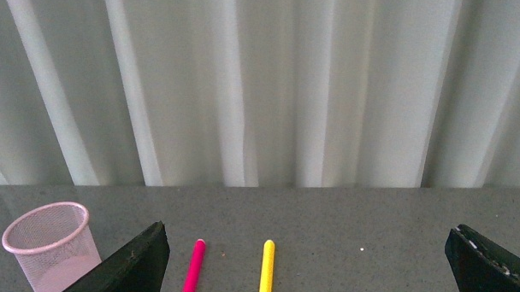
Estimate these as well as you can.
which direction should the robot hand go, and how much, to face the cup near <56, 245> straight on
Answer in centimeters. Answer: 24.4 cm left; 19.5 cm down.
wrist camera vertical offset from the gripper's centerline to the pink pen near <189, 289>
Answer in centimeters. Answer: 28.9 cm down.
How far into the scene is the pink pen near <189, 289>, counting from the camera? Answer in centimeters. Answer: 42.8 cm.
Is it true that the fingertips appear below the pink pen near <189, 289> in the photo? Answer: No.
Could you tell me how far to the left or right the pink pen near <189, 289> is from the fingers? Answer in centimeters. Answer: 11.5 cm left.
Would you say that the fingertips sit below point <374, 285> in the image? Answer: No.
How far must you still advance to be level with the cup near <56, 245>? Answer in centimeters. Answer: 19.2 cm.
